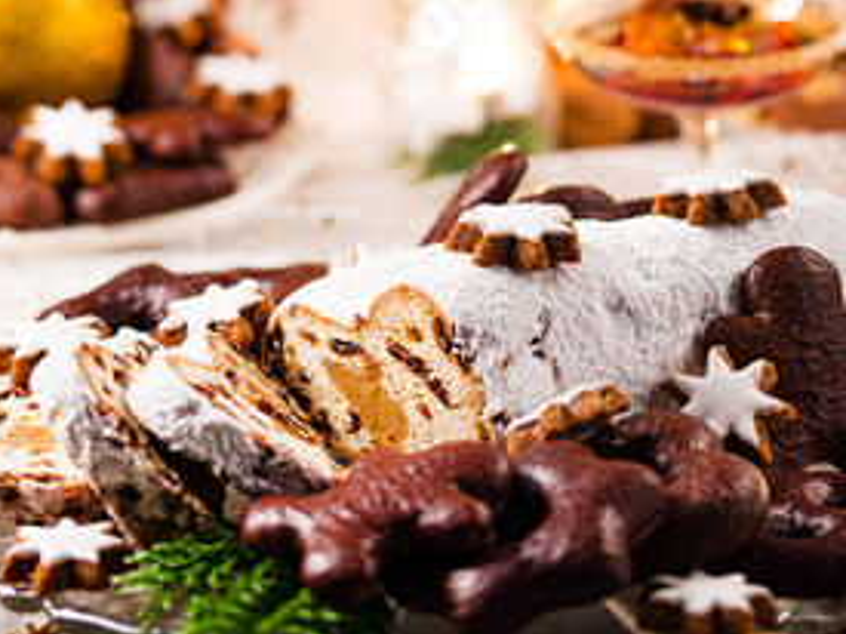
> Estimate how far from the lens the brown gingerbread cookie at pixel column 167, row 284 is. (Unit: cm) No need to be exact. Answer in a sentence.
That's 88 centimeters.
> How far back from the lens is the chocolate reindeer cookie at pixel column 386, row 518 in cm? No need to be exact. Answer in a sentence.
It's 70 centimeters away.
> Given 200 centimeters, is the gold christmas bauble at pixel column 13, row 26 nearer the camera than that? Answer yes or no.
yes
